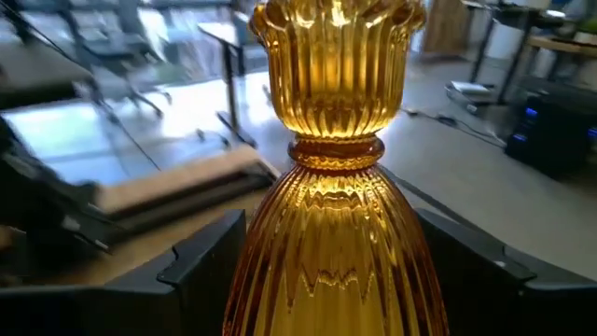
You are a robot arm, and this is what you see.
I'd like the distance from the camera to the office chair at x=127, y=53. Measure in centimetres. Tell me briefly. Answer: Approximately 259 cm.
